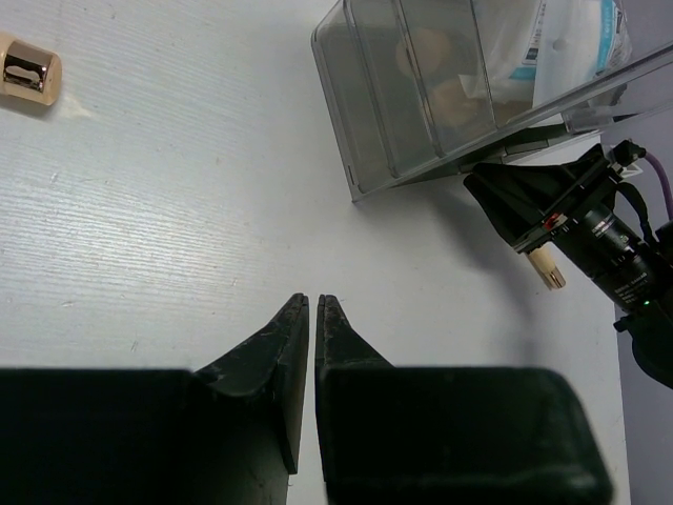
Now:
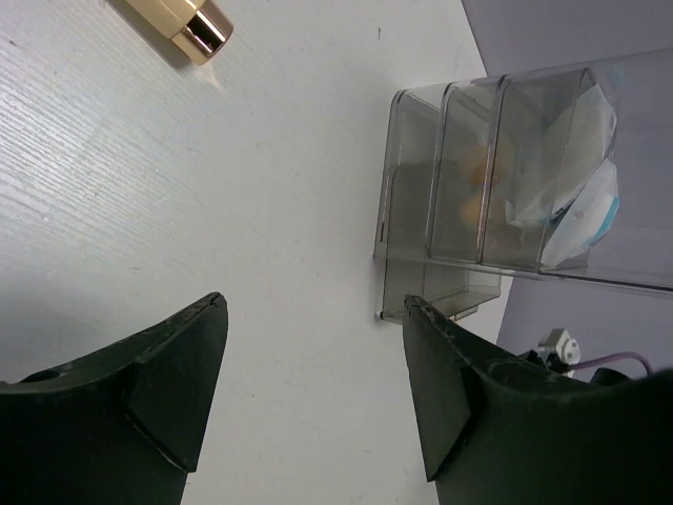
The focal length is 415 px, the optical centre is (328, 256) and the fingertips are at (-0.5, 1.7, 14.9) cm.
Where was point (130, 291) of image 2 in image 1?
[73, 324]
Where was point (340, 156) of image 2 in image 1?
[266, 123]
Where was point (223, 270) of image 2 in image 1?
[169, 277]
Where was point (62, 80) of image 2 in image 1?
out of view
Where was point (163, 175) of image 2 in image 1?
[64, 212]
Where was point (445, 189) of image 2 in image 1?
[395, 96]
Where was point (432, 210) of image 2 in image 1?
[382, 129]
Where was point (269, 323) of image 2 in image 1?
[247, 311]
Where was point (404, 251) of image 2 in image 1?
[375, 184]
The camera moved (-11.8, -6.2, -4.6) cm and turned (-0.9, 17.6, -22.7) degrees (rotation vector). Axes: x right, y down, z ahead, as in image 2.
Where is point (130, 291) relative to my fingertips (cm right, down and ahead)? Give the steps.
Same point in image 1: (73, 324)
Lens distortion: small
Corrected for the turn = (73, 324) rotated by (0.9, -17.6, 22.7) degrees = (-157, 172)
Parallax in x = -157 − 130 = -287 px
Pixels from centre = -157 − 328 = -485 px
Depth = (focal length × move right − pixels from centre × move ahead) / parallax = (415 × (-11.8) − (-485) × (-4.6)) / (-287) = (-4897 − 2231) / (-287) = -7128 / (-287) = 24.8 cm
Right of the camera = (x − centre x) × depth / focal length = (130 − 328) × 24.8 / 415 = -11.8 cm
Down from the camera = (y − centre y) × depth / focal length = (291 − 256) × 24.8 / 415 = 2.1 cm
From the fingertips = (right, down, depth) − fingertips = (-11.8, 2.1, 24.8) − (-0.5, 1.7, 14.9) = (-11.3, 0.4, 9.9) cm
If I closed now, would that point be between the fingertips? no
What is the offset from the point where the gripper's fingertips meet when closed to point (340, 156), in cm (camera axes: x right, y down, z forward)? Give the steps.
Same point in image 1: (266, 123)
Lens distortion: small
Corrected for the turn = (266, 123) rotated by (0.9, -17.6, 22.7) degrees = (193, 64)
Parallax in x = 193 − 340 = -147 px
Pixels from centre = 193 − 328 = -135 px
Depth = (focal length × move right − pixels from centre × move ahead) / parallax = (415 × (-11.8) − (-135) × (-4.6)) / (-147) = (-4897 − 621) / (-147) = -5518 / (-147) = 37.5 cm
Right of the camera = (x − centre x) × depth / focal length = (340 − 328) × 37.5 / 415 = 1.1 cm
Down from the camera = (y − centre y) × depth / focal length = (156 − 256) × 37.5 / 415 = -9.0 cm
From the fingertips = (right, down, depth) − fingertips = (1.1, -9.0, 37.5) − (-0.5, 1.7, 14.9) = (1.6, -10.7, 22.6) cm
If I closed now, would that point be between the fingertips? no
